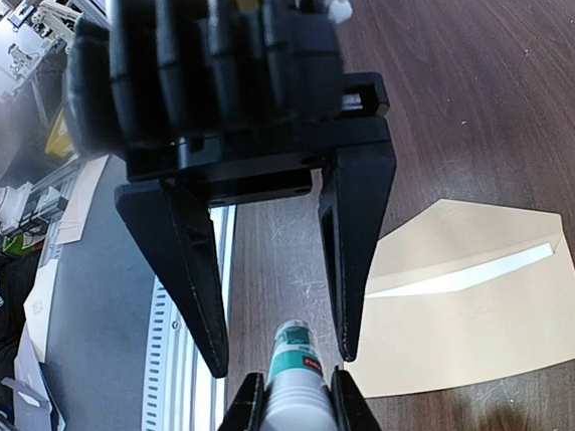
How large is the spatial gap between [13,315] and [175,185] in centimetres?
93.2

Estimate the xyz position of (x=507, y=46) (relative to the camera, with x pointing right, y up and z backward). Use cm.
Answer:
(28.5, 21.7, -34.0)

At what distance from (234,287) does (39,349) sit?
18.38 inches

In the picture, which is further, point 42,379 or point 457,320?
point 42,379

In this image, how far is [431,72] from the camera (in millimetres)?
378

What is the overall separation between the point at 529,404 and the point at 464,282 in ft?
0.405

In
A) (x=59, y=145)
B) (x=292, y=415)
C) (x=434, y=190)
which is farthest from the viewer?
(x=59, y=145)

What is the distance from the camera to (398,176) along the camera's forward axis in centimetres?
34.3

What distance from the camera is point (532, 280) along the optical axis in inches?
9.34

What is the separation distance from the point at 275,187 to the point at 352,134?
0.175 feet

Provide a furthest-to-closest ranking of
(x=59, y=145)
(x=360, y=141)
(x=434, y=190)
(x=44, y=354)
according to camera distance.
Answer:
(x=59, y=145) > (x=44, y=354) > (x=434, y=190) > (x=360, y=141)

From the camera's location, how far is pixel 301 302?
33.4cm

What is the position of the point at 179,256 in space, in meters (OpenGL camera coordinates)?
(-0.036, -0.014, -0.110)

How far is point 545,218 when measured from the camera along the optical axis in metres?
0.242

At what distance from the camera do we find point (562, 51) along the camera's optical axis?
11.72 inches

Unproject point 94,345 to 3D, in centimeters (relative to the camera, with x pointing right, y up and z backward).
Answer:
(-29.8, -20.2, -44.6)

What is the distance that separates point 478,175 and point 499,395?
0.206 m

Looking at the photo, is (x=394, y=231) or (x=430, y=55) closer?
(x=394, y=231)

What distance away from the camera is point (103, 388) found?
401mm

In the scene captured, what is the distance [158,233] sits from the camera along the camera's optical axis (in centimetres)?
10.8

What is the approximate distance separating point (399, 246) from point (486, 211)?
0.085 meters

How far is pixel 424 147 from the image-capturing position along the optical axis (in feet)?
1.122

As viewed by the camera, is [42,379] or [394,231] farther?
[42,379]
